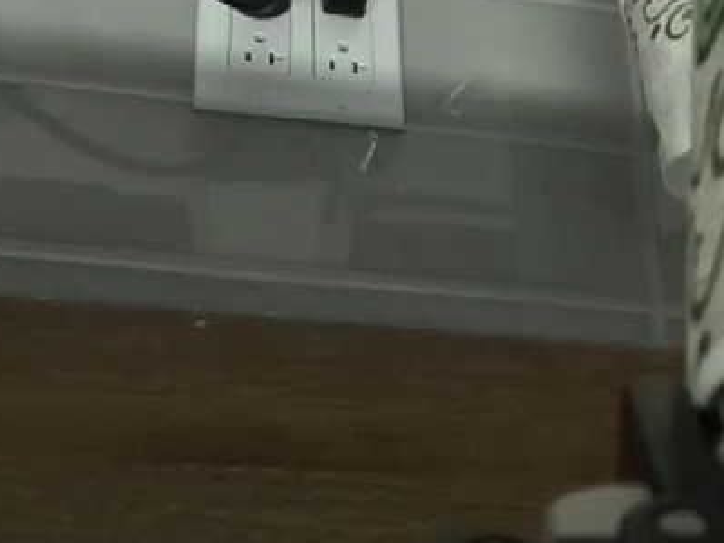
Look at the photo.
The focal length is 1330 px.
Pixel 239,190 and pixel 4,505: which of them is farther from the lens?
pixel 239,190

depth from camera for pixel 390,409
around 0.30 metres

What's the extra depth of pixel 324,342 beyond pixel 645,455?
around 0.16 metres

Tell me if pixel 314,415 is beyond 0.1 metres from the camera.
yes

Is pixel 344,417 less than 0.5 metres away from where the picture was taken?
yes

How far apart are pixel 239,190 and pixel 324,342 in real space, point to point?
around 0.42 metres

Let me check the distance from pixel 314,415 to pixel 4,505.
around 0.07 metres

